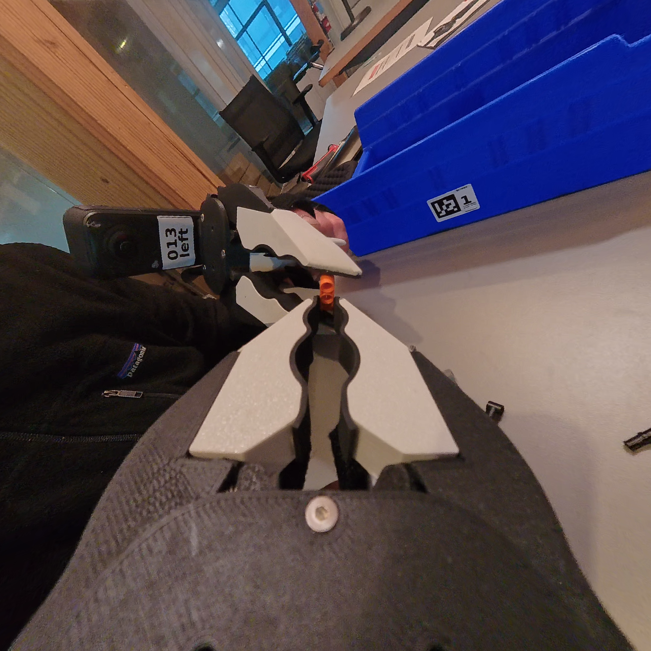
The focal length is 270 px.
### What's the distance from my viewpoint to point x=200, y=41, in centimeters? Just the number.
365.0

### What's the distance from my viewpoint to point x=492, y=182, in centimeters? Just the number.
23.4

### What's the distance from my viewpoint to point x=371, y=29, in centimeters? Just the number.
125.0

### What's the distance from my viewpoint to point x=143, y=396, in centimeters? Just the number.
28.0

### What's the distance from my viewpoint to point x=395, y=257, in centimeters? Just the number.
32.5

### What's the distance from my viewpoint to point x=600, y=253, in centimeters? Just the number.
18.9

